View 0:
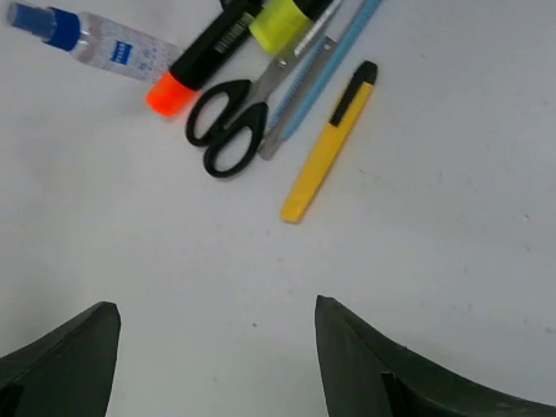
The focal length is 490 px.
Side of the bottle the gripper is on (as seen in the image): right
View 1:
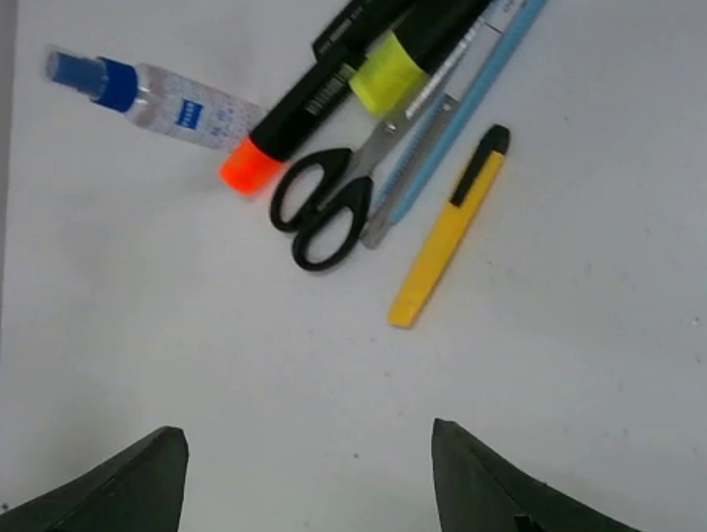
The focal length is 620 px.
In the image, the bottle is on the left.
